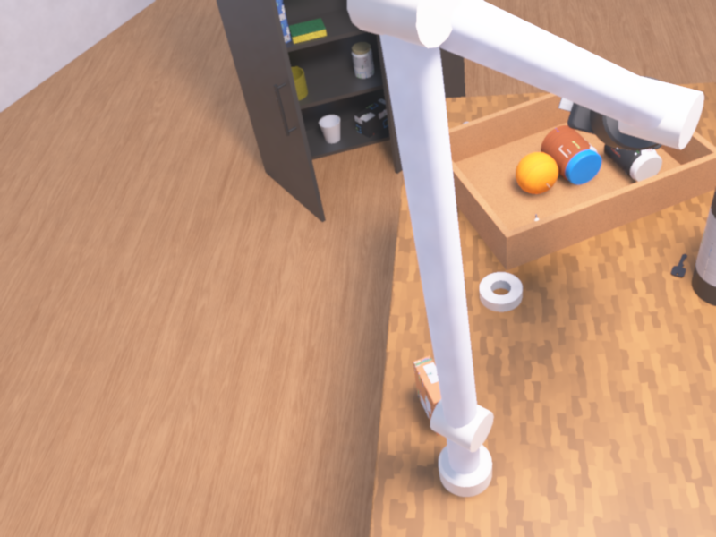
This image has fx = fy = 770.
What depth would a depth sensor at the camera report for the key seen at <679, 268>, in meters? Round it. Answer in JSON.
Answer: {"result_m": 1.2}
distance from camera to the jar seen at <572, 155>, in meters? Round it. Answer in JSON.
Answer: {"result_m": 1.3}
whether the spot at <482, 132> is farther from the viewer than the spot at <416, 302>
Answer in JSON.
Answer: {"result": true}
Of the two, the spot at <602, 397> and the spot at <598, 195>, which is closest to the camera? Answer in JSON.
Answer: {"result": "spot at <602, 397>"}
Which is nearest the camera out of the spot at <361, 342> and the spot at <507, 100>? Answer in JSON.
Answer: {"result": "spot at <507, 100>"}
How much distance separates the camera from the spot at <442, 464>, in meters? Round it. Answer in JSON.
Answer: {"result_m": 1.0}
